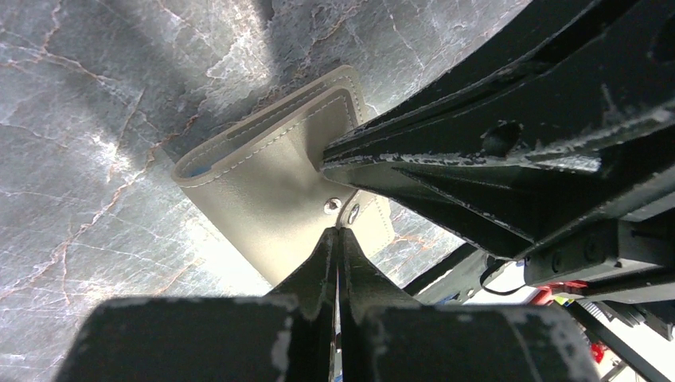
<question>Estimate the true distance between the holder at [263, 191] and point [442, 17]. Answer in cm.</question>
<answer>11 centimeters.</answer>
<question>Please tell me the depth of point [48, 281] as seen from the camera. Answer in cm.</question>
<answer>13 centimeters.</answer>
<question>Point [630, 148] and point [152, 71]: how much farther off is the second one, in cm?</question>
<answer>4 centimeters.</answer>
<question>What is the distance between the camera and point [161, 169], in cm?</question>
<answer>13 centimeters.</answer>
